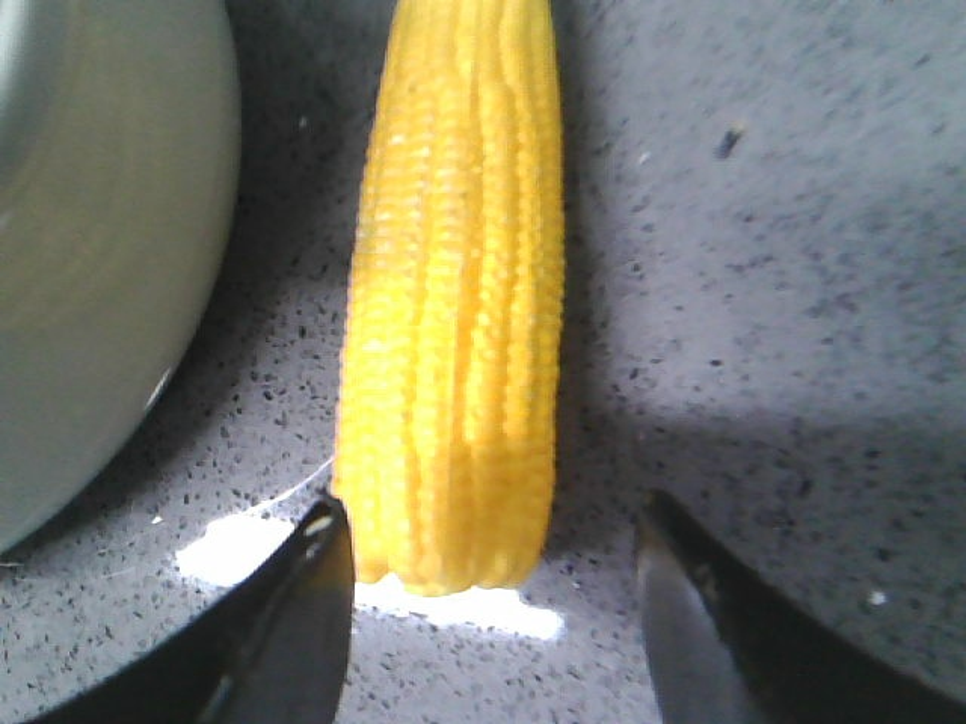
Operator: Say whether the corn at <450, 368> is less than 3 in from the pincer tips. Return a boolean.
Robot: True
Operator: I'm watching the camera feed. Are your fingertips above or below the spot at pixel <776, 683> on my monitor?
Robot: Above
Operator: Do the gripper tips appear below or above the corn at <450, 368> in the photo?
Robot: Below
